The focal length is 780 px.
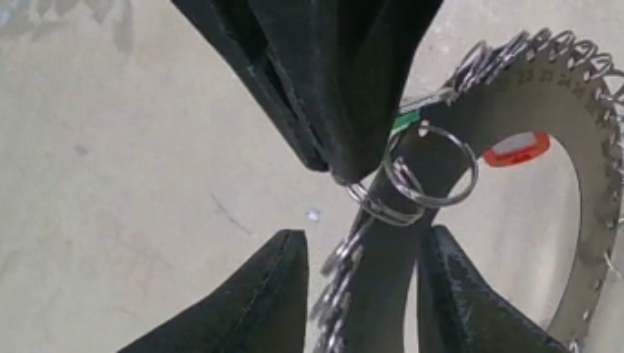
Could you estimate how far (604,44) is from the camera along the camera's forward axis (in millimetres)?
294

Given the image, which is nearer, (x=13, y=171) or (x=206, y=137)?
(x=206, y=137)

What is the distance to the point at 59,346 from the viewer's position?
38.7 centimetres

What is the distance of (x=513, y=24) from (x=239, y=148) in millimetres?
135

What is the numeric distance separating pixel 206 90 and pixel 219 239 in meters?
0.072

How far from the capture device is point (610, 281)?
0.911ft

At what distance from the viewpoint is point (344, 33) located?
0.405 ft

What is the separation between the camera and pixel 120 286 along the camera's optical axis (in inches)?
14.86

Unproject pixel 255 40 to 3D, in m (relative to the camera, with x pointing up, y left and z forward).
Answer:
(0.022, 0.009, 0.125)

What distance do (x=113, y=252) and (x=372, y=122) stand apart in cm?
26.3

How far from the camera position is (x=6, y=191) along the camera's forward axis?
0.424 meters

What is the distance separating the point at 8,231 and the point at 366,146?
31.5 centimetres

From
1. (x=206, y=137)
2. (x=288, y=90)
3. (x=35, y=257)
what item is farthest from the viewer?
(x=35, y=257)

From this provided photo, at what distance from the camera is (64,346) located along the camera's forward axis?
0.386 metres

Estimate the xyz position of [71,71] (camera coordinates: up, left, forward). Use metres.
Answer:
(0.055, 0.123, 0.420)

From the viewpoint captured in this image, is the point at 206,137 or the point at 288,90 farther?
the point at 206,137

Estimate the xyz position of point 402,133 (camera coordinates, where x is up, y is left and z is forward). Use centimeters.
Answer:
(0.9, -2.0, 16.5)

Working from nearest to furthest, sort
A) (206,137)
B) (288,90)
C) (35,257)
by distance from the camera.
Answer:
1. (288,90)
2. (206,137)
3. (35,257)

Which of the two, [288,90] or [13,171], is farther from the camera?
[13,171]

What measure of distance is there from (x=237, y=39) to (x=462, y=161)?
7.1 cm

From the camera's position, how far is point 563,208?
28.2 centimetres

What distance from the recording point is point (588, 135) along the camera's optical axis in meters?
0.210

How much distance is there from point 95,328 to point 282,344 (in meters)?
0.290
